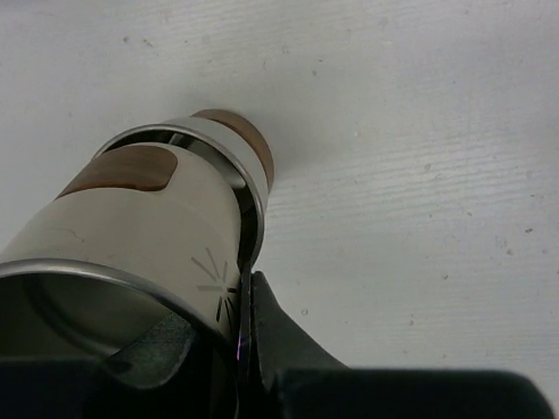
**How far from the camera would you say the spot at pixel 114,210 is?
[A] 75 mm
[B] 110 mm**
[B] 110 mm

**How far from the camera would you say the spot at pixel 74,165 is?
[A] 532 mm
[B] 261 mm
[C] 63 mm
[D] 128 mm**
[B] 261 mm

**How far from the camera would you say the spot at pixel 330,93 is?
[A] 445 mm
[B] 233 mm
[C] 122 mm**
[B] 233 mm

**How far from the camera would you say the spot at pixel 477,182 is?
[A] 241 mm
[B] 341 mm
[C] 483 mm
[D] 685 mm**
[A] 241 mm

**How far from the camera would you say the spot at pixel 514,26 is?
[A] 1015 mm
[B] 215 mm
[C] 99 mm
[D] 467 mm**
[B] 215 mm

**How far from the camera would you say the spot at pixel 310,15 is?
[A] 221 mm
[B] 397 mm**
[A] 221 mm

